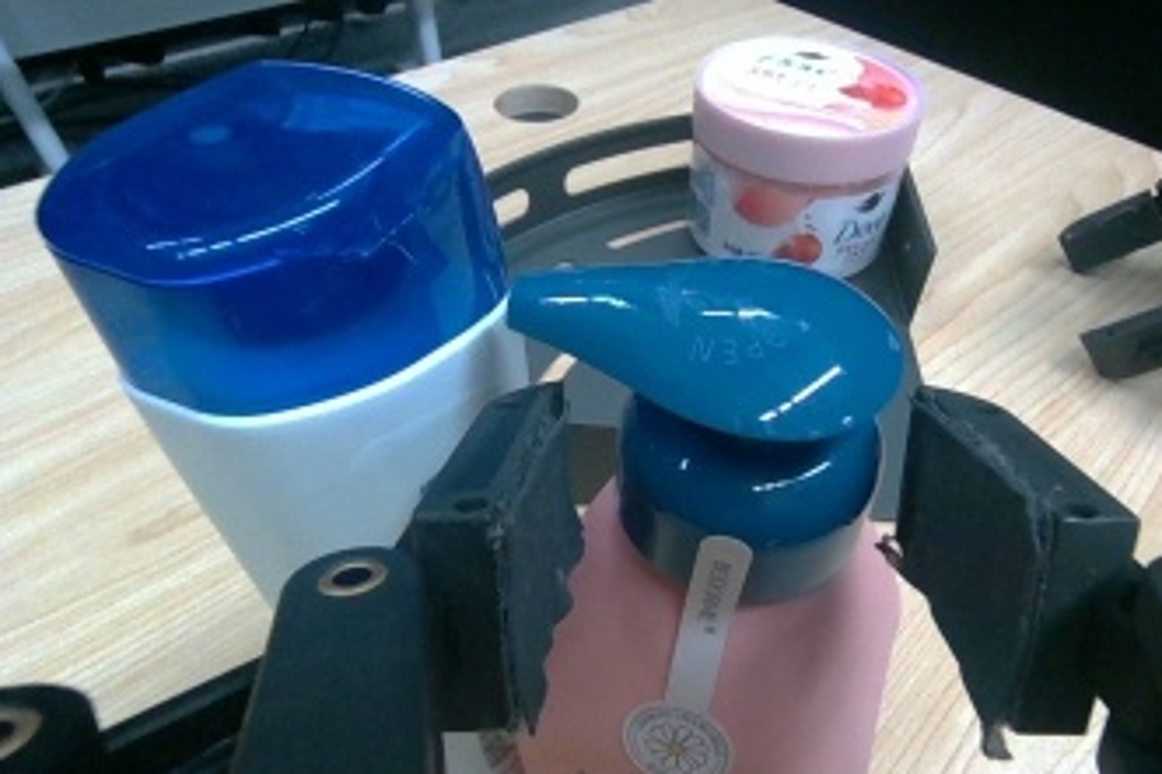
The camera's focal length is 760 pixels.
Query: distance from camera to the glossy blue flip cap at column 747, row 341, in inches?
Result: The depth is 3.5 inches.
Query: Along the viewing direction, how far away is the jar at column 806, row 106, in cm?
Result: 30.2 centimetres or so.
